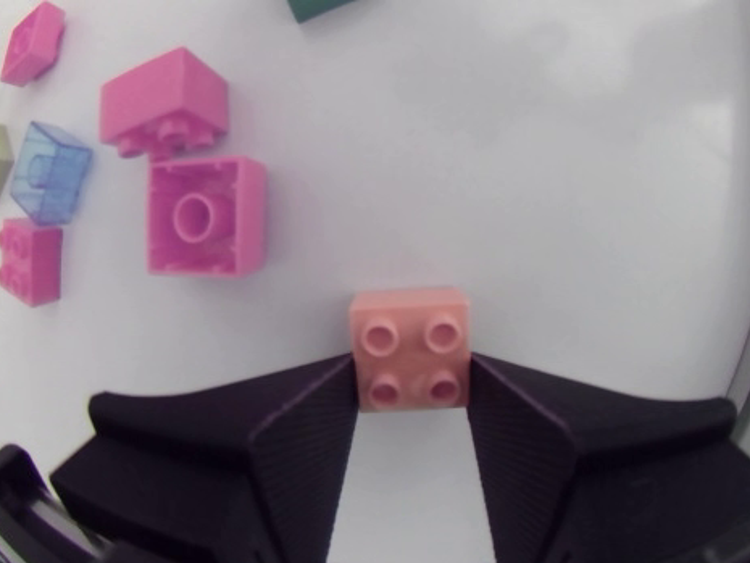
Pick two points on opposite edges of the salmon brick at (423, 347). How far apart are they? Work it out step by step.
True size ≈ 2.9 cm
Opposite edges: (351, 351), (467, 346)
Apparent size = √((467 − 351)² + (351 − 346)²) = 116 px
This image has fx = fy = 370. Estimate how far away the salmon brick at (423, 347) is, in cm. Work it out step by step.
Distance = focal length × true size / apparent size = 370 × 2.9 / 116 = 9.2 cm
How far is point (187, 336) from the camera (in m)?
0.110
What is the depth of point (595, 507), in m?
0.034
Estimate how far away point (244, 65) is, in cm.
9.9
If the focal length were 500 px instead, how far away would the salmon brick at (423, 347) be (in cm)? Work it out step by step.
Distance = focal length × true size / apparent size = 500 × 2.9 / 116 = 12.5 cm
